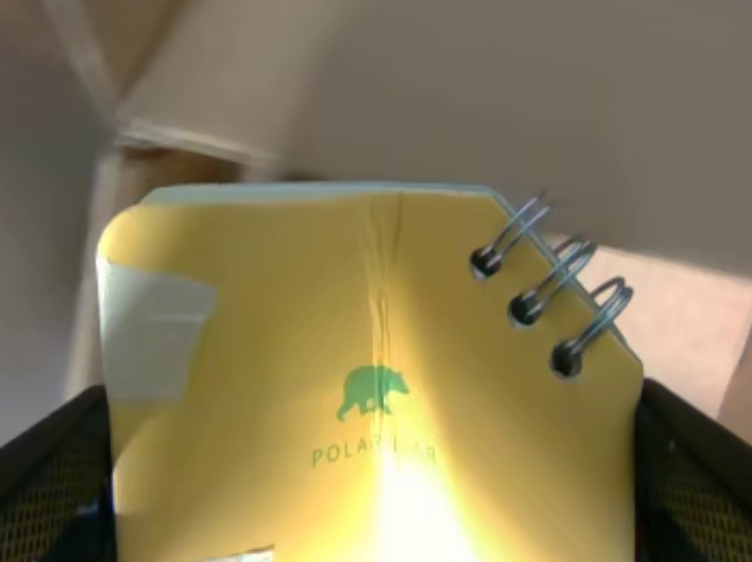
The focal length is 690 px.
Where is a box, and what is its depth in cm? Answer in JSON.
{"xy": [689, 15], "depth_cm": 16.9}
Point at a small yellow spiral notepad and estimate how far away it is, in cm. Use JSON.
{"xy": [356, 431], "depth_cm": 9.5}
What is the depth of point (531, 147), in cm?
14.3
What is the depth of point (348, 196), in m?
0.102
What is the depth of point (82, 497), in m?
0.081
